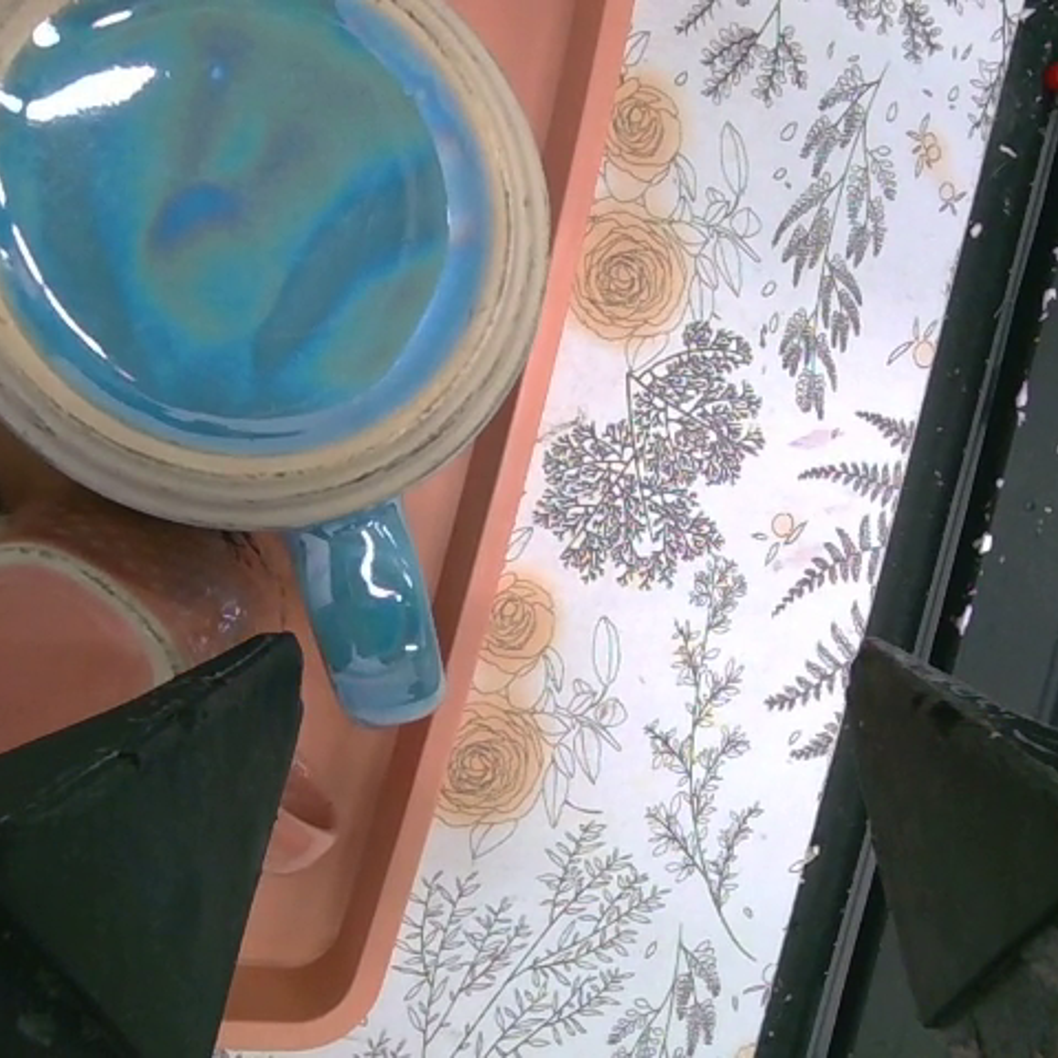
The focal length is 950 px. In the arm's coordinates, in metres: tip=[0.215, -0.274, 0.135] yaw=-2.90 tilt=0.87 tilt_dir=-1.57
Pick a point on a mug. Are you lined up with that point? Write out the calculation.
Mug: pixel (230, 214)
Going straight down, the gripper lands at: (478, 603)
Offset right in the image ≈ -0.048 m
Offset up in the image ≈ 0.062 m
Image right, in the arm's axes = (cos(yaw), sin(yaw)) = (cos(-2.90), sin(-2.90)) = (-0.971, -0.239)
Image up, in the arm's axes = (-sin(yaw), cos(yaw)) = (0.239, -0.971)
Move = offset right · image right + offset up · image up = -0.048 · (-0.971, -0.239) + 0.062 · (0.239, -0.971) = (0.061, -0.049) m
Goal = tip + move = (0.215, -0.274) + (0.061, -0.049) = (0.276, -0.323) m
Length of the move = √(0.061² + (-0.049)²) = 0.078 m
Lined up (within 0.02 m)? 0.078 ≥ 0.02, so no
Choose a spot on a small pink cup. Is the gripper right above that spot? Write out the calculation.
Small pink cup: pixel (87, 596)
Going straight down, the gripper lands at: (478, 603)
Offset right in the image ≈ -0.072 m
Offset up in the image ≈ 0.009 m
Image right, in the arm's axes = (cos(yaw), sin(yaw)) = (cos(-2.90), sin(-2.90)) = (-0.971, -0.239)
Image up, in the arm's axes = (-sin(yaw), cos(yaw)) = (0.239, -0.971)
Move = offset right · image right + offset up · image up = -0.072 · (-0.971, -0.239) + 0.009 · (0.239, -0.971) = (0.072, 0.008) m
Goal = tip + move = (0.215, -0.274) + (0.072, 0.008) = (0.287, -0.266) m
Length of the move = √(0.072² + 0.008²) = 0.072 m
Lined up (within 0.02 m)? 0.072 ≥ 0.02, so no
